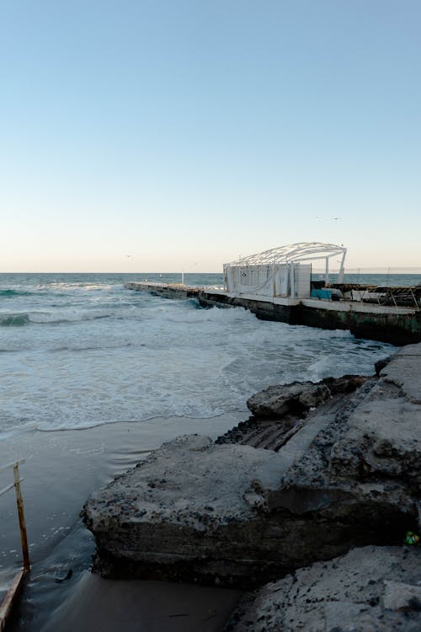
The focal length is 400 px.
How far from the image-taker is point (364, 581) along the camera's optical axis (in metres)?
2.24

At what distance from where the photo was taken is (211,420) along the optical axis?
6797mm

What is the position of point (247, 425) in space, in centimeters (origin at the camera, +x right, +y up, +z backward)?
(57, -169, -615)

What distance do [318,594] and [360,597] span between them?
0.94ft

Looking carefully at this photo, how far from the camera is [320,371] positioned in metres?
10.5

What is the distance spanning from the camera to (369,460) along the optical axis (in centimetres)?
283

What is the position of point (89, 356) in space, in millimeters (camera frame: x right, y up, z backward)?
(-3948, -1307, -13102)

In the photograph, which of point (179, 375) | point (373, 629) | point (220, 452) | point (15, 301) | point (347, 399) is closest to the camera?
point (373, 629)

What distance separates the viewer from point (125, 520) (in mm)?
3008

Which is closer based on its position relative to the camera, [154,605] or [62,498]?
[154,605]

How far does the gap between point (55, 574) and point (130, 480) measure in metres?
0.87

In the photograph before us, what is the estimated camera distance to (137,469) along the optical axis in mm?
3918

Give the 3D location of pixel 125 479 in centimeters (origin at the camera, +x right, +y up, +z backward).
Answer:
(-77, -150, -366)

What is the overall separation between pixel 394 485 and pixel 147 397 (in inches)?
238

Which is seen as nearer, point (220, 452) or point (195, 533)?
point (195, 533)

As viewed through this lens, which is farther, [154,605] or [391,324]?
[391,324]

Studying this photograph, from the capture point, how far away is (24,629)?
8.88 feet

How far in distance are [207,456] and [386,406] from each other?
6.12 feet

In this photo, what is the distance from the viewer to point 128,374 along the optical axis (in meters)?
10.3

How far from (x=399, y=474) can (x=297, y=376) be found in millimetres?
7280

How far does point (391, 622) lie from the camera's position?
1.81m

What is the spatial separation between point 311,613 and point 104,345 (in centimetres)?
1388

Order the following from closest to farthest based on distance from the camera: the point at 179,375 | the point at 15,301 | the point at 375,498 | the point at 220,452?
1. the point at 375,498
2. the point at 220,452
3. the point at 179,375
4. the point at 15,301
